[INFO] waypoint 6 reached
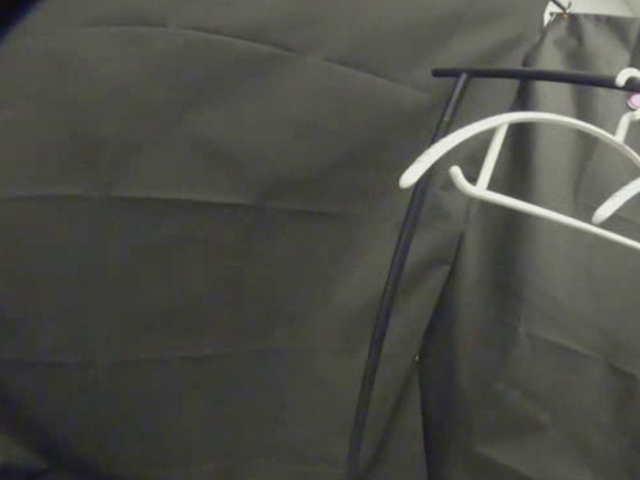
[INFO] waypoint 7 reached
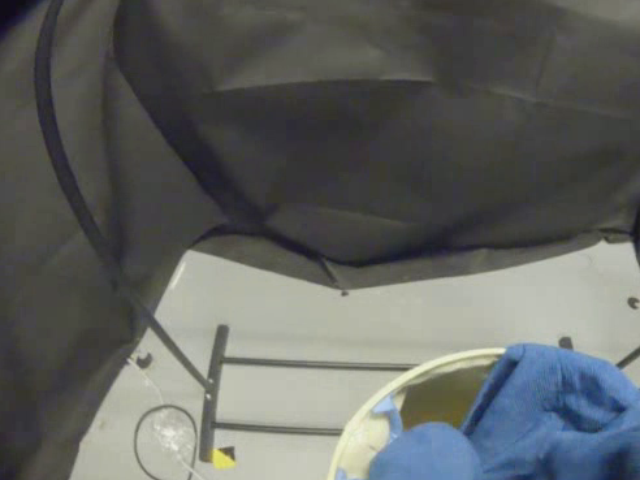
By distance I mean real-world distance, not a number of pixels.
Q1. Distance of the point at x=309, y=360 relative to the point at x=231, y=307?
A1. Around 25.5 cm.

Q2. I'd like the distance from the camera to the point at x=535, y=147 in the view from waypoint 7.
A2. Around 80.0 cm.

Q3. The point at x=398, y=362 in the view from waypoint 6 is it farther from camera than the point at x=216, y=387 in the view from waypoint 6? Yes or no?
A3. Yes.

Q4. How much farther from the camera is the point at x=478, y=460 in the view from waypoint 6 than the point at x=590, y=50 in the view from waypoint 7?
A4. 29.9 cm.

